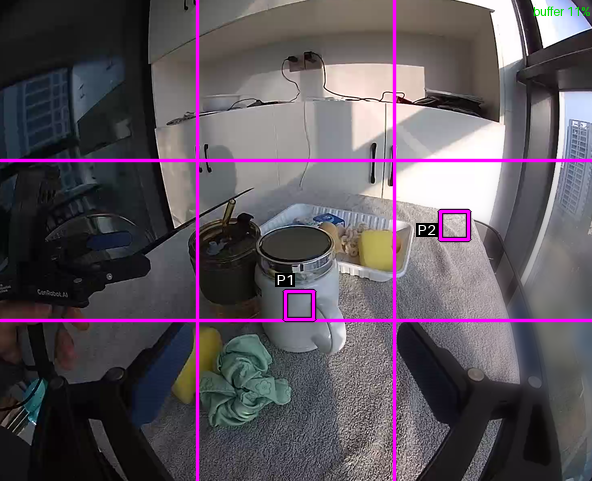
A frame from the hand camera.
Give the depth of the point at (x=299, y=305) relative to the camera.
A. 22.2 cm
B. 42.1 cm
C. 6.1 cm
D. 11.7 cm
A. 22.2 cm
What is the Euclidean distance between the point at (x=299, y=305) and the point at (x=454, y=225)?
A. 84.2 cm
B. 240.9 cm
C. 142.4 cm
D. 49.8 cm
D. 49.8 cm
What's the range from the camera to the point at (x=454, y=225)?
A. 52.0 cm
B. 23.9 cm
A. 52.0 cm
